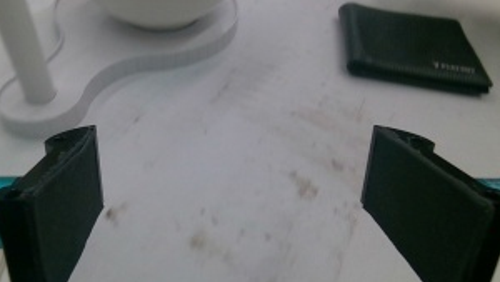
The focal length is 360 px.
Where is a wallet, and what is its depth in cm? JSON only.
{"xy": [407, 47], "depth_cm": 30.8}
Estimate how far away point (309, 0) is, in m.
0.385
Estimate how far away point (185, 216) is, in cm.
20.5
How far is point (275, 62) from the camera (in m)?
0.307
